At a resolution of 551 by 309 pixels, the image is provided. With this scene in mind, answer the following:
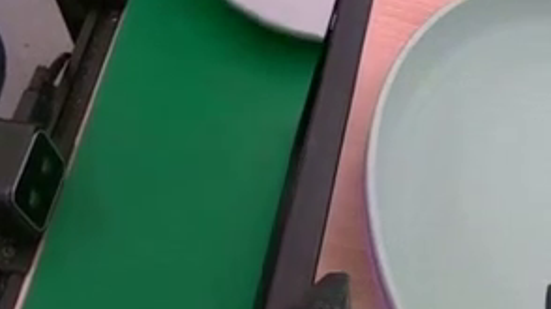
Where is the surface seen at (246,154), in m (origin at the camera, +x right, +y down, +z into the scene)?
(-0.016, 0.000, 0.378)

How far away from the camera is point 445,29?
0.20 meters

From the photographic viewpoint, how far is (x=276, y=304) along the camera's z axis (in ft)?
0.51

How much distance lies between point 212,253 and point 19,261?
9.7 centimetres

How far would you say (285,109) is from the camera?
396 millimetres

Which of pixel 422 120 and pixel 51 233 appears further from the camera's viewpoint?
pixel 51 233

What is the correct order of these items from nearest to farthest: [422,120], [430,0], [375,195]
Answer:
[375,195] < [422,120] < [430,0]

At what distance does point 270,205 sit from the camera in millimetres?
364

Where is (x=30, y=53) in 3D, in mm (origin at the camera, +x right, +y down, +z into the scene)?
(-517, -215, 1431)

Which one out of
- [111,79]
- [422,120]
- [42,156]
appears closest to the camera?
[422,120]

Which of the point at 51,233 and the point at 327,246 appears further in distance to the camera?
the point at 51,233

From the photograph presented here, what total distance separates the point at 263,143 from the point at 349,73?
0.635 ft

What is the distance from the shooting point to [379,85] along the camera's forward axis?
0.756 feet

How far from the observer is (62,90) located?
0.39 meters

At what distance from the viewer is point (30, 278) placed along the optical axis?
0.33m

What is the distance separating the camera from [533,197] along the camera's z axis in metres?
0.21

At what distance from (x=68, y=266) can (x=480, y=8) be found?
248 mm

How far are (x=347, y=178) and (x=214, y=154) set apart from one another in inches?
7.10

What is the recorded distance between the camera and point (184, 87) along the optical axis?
0.40 meters

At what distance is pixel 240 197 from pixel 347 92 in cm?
18.6

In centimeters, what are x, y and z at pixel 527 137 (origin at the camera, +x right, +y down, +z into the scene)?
(9.4, -0.7, 21.7)

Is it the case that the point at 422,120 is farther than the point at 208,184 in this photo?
No

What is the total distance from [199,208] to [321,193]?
19.5cm
